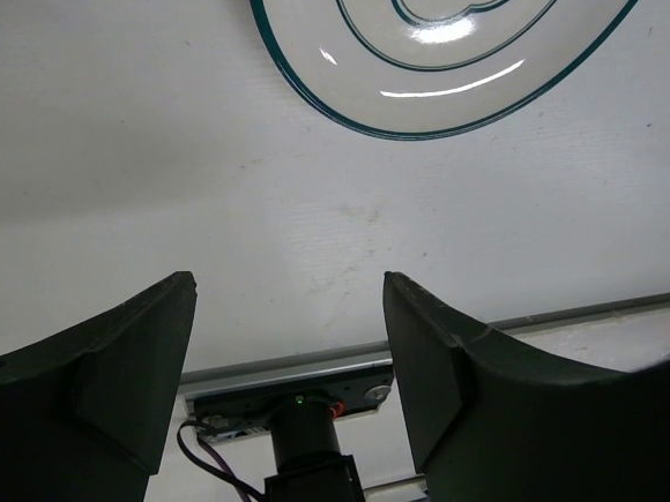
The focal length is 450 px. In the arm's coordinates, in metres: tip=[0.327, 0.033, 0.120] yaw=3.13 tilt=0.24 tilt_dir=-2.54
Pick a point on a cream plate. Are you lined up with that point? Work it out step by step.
Cream plate: at (407, 43)
Going straight down, the gripper lands at: (249, 122)
Error right in the picture ≈ 0.076 m
Error up in the picture ≈ 0.036 m
Picture right, in the arm's axes = (cos(yaw), sin(yaw)) = (cos(3.13), sin(3.13)) = (-1.000, 0.012)
Picture up, in the arm's axes = (-sin(yaw), cos(yaw)) = (-0.012, -1.000)
Move = error right × picture right + error up × picture up = 0.076 × (-1.000, 0.012) + 0.036 × (-0.012, -1.000) = (-0.076, -0.035) m
New position = tip + move = (0.327, 0.033) + (-0.076, -0.035) = (0.251, -0.002) m
Distance to move = √((-0.076)² + (-0.035)²) = 0.084 m
Lined up (within 0.02 m)? 0.084 ≥ 0.02, so no
